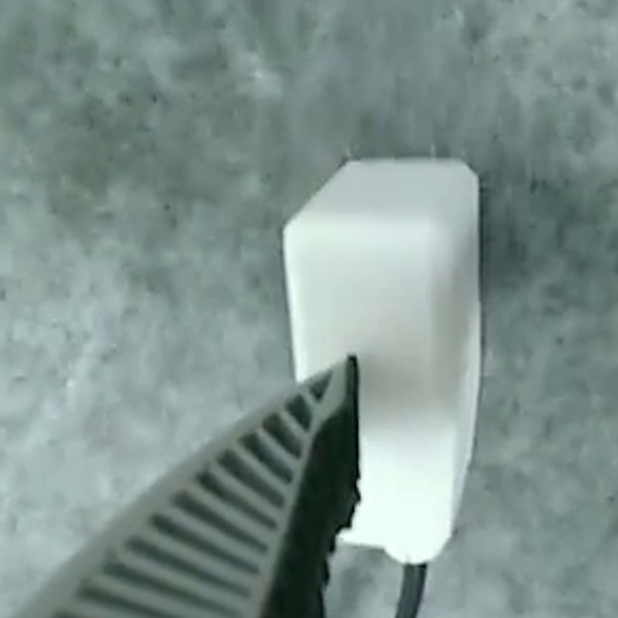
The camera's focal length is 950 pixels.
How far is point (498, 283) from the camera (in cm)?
13.8
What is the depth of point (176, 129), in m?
0.13
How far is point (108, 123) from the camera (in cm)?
13.3
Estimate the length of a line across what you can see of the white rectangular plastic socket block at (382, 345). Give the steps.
Actual size ≈ 5.1 cm
Opposite edges: (379, 160), (387, 551)
Apparent size = √((387 - 379)² + (551 - 160)²) = 391 px
